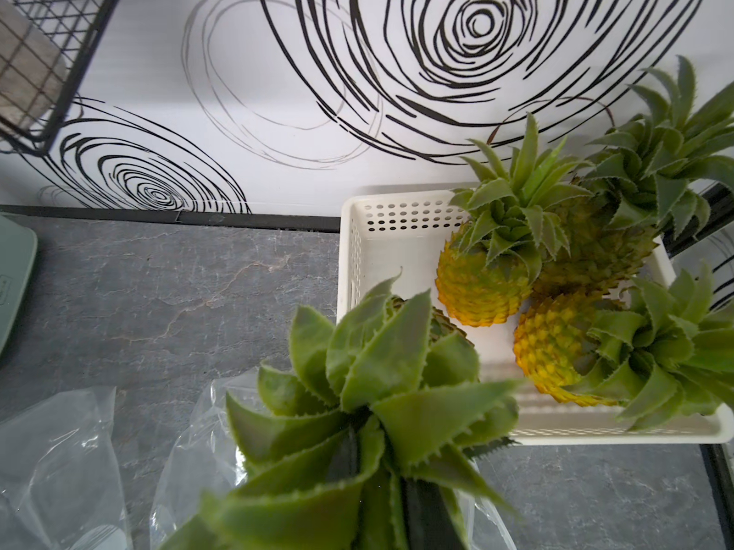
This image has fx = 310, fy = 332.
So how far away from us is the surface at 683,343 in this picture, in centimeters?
roughly 16.7cm
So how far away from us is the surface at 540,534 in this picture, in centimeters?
roughly 29.8cm
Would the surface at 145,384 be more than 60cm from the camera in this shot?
no
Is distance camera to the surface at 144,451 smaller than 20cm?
no
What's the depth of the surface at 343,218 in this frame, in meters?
roughly 0.365m
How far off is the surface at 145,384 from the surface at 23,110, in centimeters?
roughly 35.7cm
